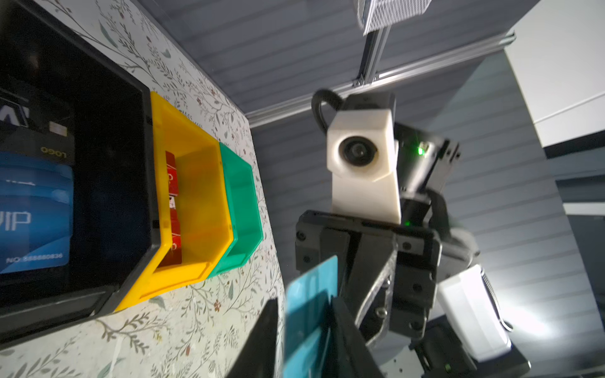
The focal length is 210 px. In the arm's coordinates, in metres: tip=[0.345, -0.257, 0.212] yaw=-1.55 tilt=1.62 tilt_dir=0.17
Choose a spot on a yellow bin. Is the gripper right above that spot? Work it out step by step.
Yellow bin: at (202, 208)
Going straight down, the gripper lands: left of the image
Offset right in the image ≈ -0.007 m (measured parallel to the ground, though from here the point appears right of the landing spot)
Offset up in the image ≈ 0.192 m
Image right, in the arm's axes = (cos(yaw), sin(yaw)) = (cos(-1.55), sin(-1.55)) = (0.021, -1.000)
Image up, in the arm's axes = (-sin(yaw), cos(yaw)) = (1.000, 0.021)
Move = offset right × image right + offset up × image up = -0.007 × (0.021, -1.000) + 0.192 × (1.000, 0.021) = (0.192, 0.011) m
Goal = tip + move = (0.345, -0.257) + (0.192, 0.011) = (0.537, -0.246) m
Distance to move = √(0.192² + 0.011²) = 0.192 m
Lined up (within 0.02 m)? 0.192 ≥ 0.02, so no
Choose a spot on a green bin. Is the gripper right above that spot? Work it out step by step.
Green bin: at (240, 188)
Going straight down, the gripper lands: left of the image
Offset right in the image ≈ 0.011 m
Offset up in the image ≈ 0.313 m
Image right, in the arm's axes = (cos(yaw), sin(yaw)) = (cos(-1.55), sin(-1.55)) = (0.021, -1.000)
Image up, in the arm's axes = (-sin(yaw), cos(yaw)) = (1.000, 0.021)
Move = offset right × image right + offset up × image up = 0.011 × (0.021, -1.000) + 0.313 × (1.000, 0.021) = (0.313, -0.004) m
Goal = tip + move = (0.345, -0.257) + (0.313, -0.004) = (0.658, -0.261) m
Distance to move = √(0.313² + (-0.004)²) = 0.313 m
Lined up (within 0.02 m)? 0.313 ≥ 0.02, so no
